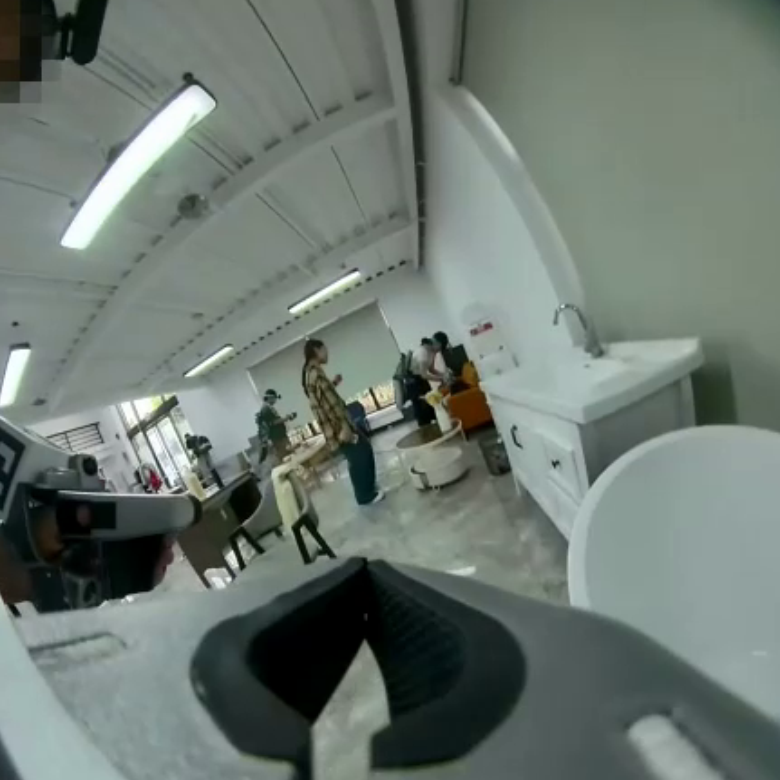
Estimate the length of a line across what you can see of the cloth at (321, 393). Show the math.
Physical size ≈ 74.6 cm
Edge pixels: (309, 368), (345, 441)
Size in the image = √((345 − 309)² + (441 − 368)²) = 81 px
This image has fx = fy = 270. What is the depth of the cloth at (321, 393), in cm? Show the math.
Distance from the camera = focal length × physical size ÷ size in the image = 270 × 74.6 ÷ 81 = 248.7 cm
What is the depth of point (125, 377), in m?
3.757
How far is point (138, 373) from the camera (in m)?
3.922
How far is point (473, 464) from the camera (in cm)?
248.1
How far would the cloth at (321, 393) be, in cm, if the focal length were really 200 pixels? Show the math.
Distance from the camera = focal length × physical size ÷ size in the image = 200 × 74.6 ÷ 81 = 184.2 cm
